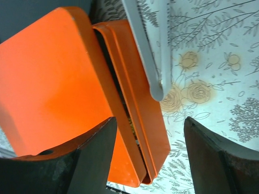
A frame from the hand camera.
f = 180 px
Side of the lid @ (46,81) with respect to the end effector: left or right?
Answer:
left
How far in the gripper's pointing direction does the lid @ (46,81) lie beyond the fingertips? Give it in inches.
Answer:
2.3 inches
